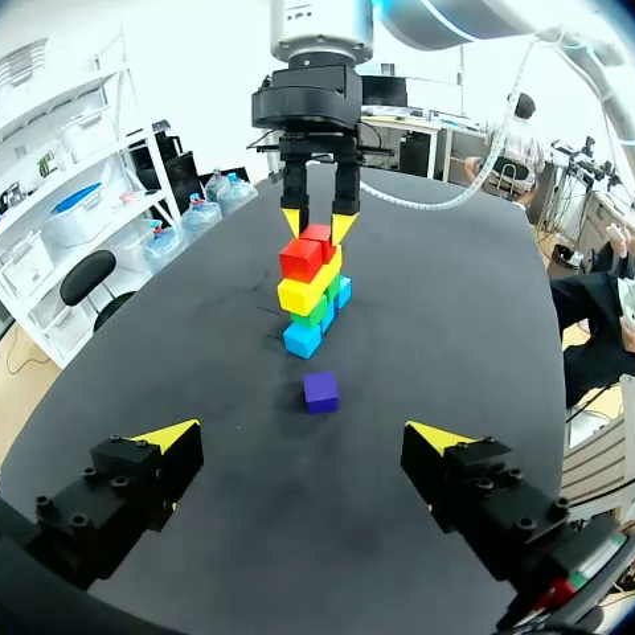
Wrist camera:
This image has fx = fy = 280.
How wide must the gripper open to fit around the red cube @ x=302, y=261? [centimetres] 4.2 cm
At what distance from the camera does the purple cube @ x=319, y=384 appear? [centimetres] 26.0 cm
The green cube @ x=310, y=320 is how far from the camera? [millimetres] 289 mm
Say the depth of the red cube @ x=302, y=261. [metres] 0.248 m
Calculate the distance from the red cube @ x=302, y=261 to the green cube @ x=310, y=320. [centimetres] 6.8 cm
